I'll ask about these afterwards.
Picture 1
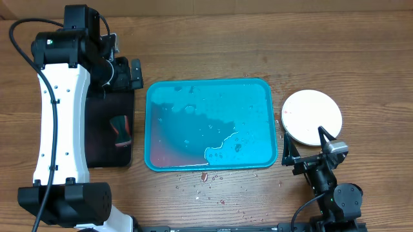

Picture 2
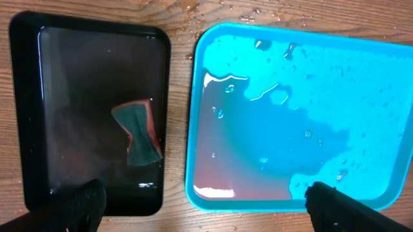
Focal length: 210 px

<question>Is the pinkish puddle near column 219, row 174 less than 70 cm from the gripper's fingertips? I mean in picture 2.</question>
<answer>Yes</answer>
